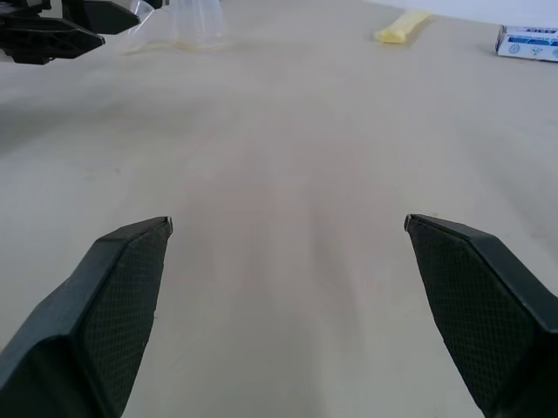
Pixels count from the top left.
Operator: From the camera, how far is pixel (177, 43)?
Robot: 484 millimeters
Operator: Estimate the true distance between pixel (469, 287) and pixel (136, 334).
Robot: 72 millimeters
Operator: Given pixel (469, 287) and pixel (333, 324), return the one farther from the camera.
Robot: pixel (333, 324)
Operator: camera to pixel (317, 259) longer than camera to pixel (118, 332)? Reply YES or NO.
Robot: YES
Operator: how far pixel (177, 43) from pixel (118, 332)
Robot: 502 millimeters
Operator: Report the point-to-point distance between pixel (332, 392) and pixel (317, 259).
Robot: 69 millimeters
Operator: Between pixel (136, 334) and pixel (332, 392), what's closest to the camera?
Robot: pixel (136, 334)
